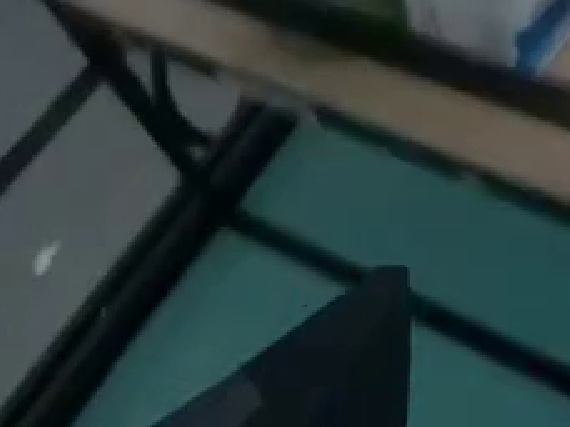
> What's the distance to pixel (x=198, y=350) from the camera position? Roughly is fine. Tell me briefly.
The distance between the lens and pixel (x=198, y=350) is 38 cm.
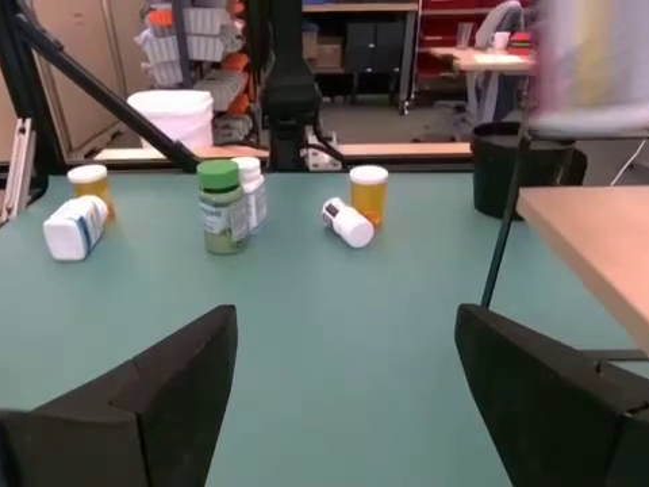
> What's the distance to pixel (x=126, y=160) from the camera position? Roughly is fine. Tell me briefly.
The distance between the lens and pixel (x=126, y=160) is 69 cm.
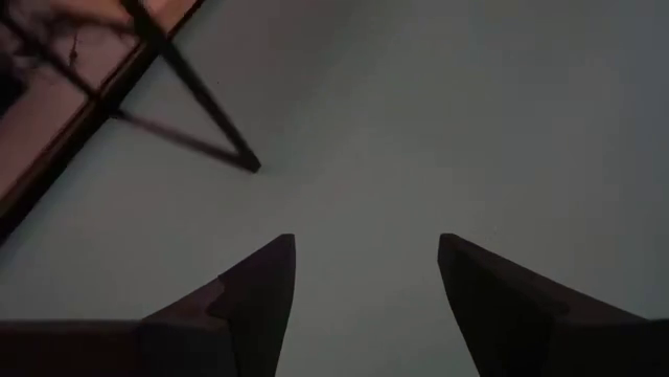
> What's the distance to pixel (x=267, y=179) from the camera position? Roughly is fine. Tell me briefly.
The distance between the lens and pixel (x=267, y=179) is 30 cm.
